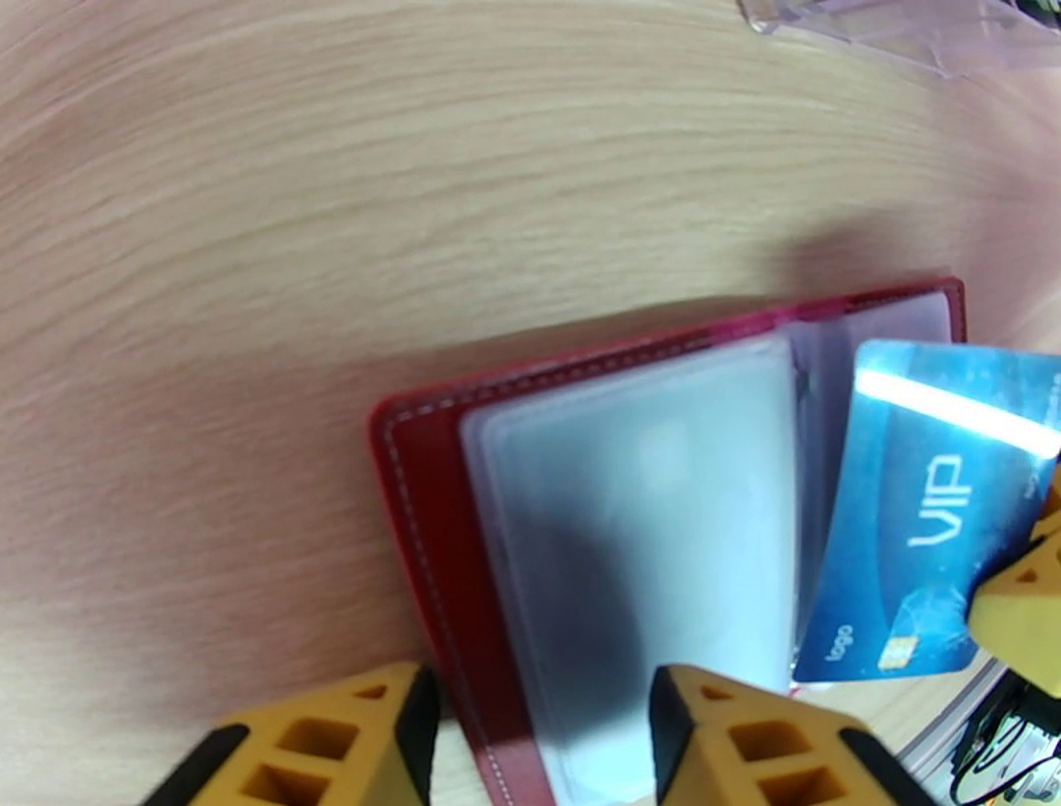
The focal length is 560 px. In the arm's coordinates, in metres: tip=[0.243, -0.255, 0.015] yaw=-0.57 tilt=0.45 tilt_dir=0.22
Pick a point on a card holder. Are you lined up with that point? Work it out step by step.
Card holder: at (417, 530)
Spot straight below the gripper: (546, 685)
Error right in the image ≈ -0.021 m
Error up in the image ≈ 0.032 m
Image right, in the arm's axes = (cos(yaw), sin(yaw)) = (cos(-0.57), sin(-0.57)) = (0.842, -0.540)
Image up, in the arm's axes = (-sin(yaw), cos(yaw)) = (0.540, 0.842)
Move = error right × image right + error up × image up = -0.021 × (0.842, -0.540) + 0.032 × (0.540, 0.842) = (0.000, 0.038) m
Goal = tip + move = (0.243, -0.255) + (0.000, 0.038) = (0.243, -0.217) m
Length of the move = √(0.000² + 0.038²) = 0.038 m
Lined up (within 0.02 m)? 0.038 ≥ 0.02, so no
